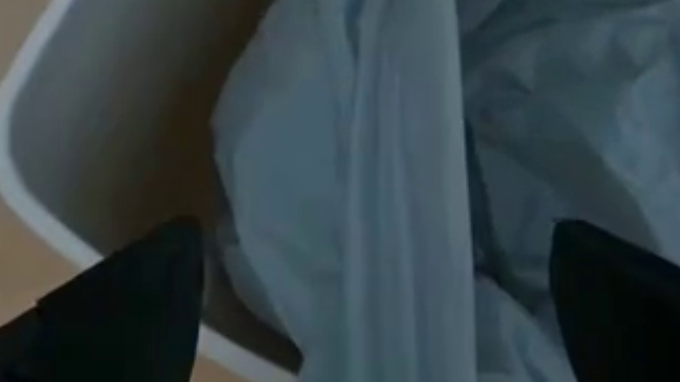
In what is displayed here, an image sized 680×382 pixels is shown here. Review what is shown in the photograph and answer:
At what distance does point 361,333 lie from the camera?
137mm

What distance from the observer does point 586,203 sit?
0.192 meters

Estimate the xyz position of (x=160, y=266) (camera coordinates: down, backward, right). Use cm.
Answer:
(0.9, -8.5, -2.2)

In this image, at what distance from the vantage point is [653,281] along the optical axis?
8.2 cm

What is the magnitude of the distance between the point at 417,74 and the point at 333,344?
58mm

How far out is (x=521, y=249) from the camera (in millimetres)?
216

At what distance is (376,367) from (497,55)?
125mm

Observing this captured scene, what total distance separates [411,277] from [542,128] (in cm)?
9.0

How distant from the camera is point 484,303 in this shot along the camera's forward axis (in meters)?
0.183

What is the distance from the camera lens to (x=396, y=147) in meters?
0.144

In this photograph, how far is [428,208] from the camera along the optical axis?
13.5 centimetres

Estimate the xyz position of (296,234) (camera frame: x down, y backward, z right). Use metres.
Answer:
(0.010, -0.165, -0.010)

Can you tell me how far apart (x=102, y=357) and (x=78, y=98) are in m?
0.134

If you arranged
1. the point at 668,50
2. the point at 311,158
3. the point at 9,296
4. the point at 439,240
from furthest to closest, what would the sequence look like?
the point at 9,296, the point at 668,50, the point at 311,158, the point at 439,240

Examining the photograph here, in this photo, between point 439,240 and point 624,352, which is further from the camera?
point 439,240

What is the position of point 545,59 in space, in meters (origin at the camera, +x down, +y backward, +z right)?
(-0.040, -0.214, 0.062)

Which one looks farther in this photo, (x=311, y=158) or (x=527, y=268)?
(x=527, y=268)

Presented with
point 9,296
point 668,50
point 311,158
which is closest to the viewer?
point 311,158

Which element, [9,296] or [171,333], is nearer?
[171,333]

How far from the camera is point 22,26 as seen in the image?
0.455 m

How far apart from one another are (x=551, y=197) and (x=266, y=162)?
84 millimetres

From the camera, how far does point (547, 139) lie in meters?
0.203

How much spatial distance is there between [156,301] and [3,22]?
444mm
